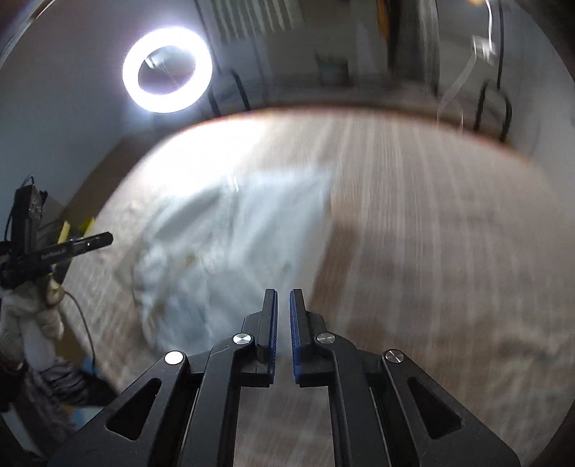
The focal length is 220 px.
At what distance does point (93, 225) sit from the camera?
1.555 feet

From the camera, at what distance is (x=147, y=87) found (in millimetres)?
439

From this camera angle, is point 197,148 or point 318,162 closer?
point 318,162

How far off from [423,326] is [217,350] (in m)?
0.19

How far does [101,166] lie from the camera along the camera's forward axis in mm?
1780

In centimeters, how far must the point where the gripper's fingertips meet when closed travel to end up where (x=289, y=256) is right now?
4.6

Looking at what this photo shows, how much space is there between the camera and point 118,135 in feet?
5.99

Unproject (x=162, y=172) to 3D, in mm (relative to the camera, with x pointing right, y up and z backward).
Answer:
(-303, 164, -477)

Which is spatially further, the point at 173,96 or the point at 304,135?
the point at 173,96

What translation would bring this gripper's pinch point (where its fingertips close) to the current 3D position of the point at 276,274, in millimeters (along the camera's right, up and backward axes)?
(-6, 9, -37)

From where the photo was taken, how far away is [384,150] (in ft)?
1.04

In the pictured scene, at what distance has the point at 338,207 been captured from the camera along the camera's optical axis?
0.27m

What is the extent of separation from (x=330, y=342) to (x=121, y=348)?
0.31 metres

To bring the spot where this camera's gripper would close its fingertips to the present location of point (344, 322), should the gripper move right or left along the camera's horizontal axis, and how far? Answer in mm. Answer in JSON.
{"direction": "right", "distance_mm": 55}

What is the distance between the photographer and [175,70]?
1.427 ft

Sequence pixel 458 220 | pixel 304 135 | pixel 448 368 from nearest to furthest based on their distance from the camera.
pixel 448 368, pixel 458 220, pixel 304 135

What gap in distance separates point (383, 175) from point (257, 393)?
1.016ft

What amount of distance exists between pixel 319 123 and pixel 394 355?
1.471 ft

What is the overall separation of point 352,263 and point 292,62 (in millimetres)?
1454

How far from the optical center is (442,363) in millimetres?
140

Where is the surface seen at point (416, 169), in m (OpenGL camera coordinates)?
(0.206, 0.107, -0.284)

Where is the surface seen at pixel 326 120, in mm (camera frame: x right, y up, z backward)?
(91, 250, -414)

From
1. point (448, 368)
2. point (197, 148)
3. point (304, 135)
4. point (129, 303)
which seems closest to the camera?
point (448, 368)

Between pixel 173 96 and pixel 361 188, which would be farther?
pixel 173 96

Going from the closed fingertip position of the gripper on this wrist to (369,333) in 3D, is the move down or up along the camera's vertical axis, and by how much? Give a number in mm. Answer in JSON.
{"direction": "down", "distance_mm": 49}

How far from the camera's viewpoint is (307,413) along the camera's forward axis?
14.5 cm

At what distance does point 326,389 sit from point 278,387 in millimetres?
43
